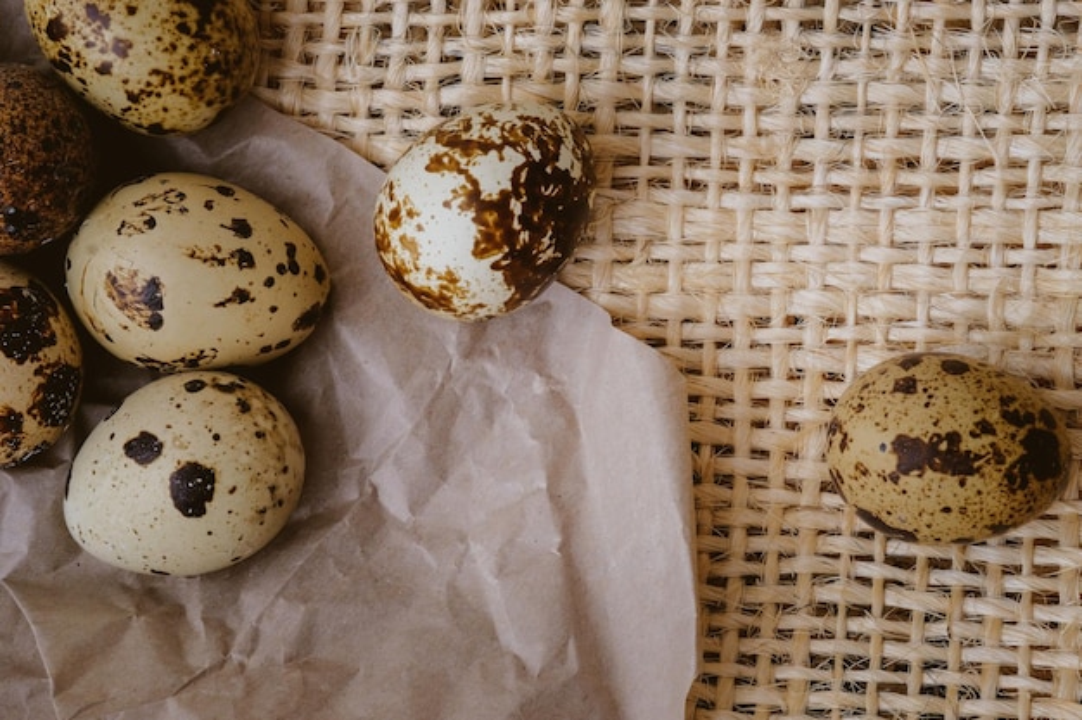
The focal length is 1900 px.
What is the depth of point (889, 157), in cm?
25.5
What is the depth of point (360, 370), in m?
0.26
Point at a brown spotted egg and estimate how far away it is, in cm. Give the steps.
Location: (194, 273)
Edge pixels: (70, 259), (329, 290)
Apparent size = √((329 − 70)² + (290 − 259)²) = 261 px
Actual size ≈ 3.4 cm
Depth = focal length × actual size ÷ apparent size = 1900 × 3.4 ÷ 261 = 24.8 cm
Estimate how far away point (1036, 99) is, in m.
0.25
